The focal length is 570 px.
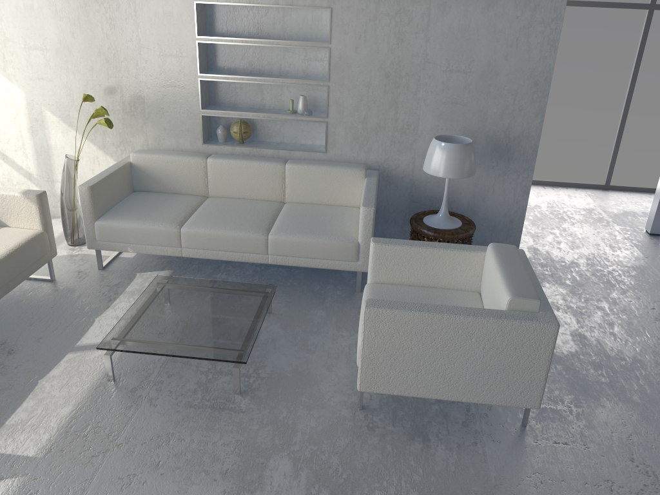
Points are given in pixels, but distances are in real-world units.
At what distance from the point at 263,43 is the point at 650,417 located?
3.20m

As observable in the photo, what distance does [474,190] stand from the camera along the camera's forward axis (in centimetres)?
419

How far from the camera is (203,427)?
99.7 inches

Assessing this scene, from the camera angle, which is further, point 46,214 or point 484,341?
point 46,214

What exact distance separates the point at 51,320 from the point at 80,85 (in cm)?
186

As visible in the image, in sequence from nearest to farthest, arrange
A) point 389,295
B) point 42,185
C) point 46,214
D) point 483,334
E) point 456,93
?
point 483,334
point 389,295
point 46,214
point 456,93
point 42,185

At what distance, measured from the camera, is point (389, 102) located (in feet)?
13.1

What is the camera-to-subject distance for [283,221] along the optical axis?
3771 millimetres

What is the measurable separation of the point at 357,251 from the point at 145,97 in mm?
1974

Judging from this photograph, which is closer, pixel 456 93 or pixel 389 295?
pixel 389 295

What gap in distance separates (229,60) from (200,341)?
2315 mm

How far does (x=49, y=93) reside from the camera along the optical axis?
4231 mm

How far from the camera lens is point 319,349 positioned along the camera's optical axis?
3.11 meters

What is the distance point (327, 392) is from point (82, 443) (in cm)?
111

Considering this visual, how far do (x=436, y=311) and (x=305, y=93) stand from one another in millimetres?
2430

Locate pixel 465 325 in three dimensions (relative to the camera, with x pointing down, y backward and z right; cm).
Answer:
(32, -236, 56)

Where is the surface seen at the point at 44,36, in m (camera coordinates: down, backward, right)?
(-1.50, -4.06, -2.03)

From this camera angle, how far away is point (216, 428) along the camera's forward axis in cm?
253

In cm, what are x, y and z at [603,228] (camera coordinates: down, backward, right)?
(-16, -491, 235)

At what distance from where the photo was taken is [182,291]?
325 cm

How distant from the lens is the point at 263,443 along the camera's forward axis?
2.46 metres

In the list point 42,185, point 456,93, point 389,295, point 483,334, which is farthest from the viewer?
point 42,185

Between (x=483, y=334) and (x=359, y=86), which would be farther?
(x=359, y=86)
